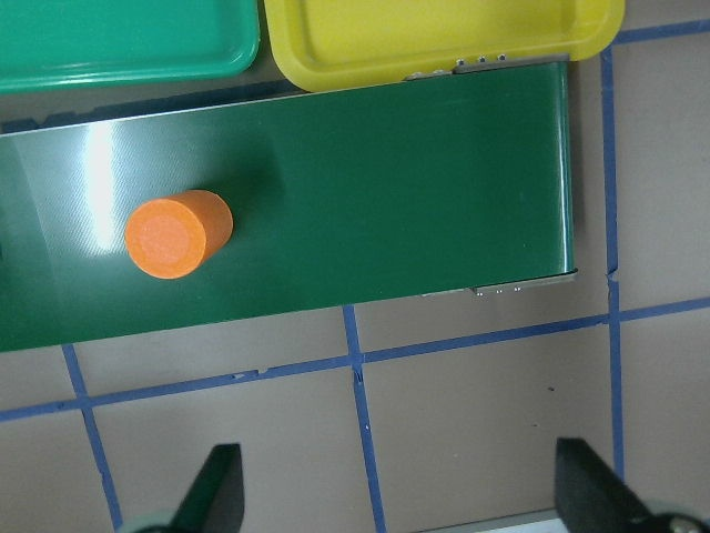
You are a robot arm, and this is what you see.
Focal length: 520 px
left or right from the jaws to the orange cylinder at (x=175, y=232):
left
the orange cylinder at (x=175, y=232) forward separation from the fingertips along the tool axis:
13 centimetres
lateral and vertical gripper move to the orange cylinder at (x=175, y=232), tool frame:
11 centimetres to the left, then 6 centimetres up
